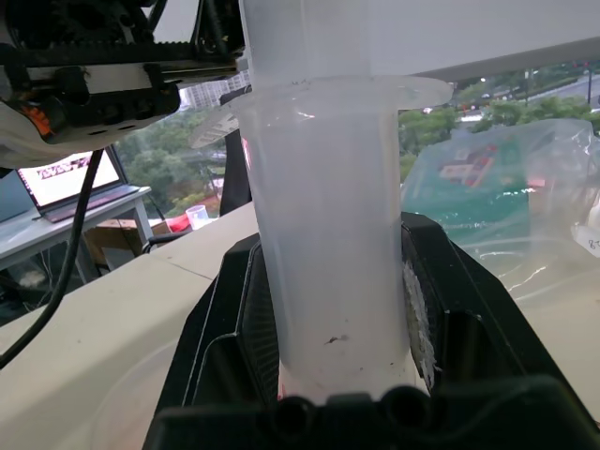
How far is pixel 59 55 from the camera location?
0.094 meters

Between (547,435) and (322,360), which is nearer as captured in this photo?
(547,435)

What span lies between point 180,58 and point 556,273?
13.24 inches

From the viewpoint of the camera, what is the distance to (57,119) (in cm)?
10.0

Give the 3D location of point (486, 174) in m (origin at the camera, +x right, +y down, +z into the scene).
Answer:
(0.209, -0.055, 0.398)

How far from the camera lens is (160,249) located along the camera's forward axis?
0.620 meters

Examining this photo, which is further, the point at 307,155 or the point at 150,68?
the point at 150,68

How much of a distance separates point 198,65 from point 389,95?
0.260 ft

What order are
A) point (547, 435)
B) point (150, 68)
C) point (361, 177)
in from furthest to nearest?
1. point (150, 68)
2. point (361, 177)
3. point (547, 435)

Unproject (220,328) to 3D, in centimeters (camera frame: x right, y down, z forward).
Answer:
(-1.3, 1.8, 6.2)

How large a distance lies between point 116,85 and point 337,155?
74 millimetres

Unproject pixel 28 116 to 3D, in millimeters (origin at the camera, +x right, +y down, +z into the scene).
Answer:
(-79, -32, 104)

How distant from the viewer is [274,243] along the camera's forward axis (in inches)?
3.10

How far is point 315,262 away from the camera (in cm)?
7.6

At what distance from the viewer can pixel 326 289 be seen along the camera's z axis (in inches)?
3.03

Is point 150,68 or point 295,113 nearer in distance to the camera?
point 295,113

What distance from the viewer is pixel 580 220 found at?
310mm

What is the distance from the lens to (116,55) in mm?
104

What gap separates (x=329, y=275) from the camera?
76mm

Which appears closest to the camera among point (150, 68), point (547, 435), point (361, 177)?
point (547, 435)

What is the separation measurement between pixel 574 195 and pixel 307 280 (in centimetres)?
36.0

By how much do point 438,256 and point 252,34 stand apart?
60mm

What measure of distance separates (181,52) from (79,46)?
1.25 inches
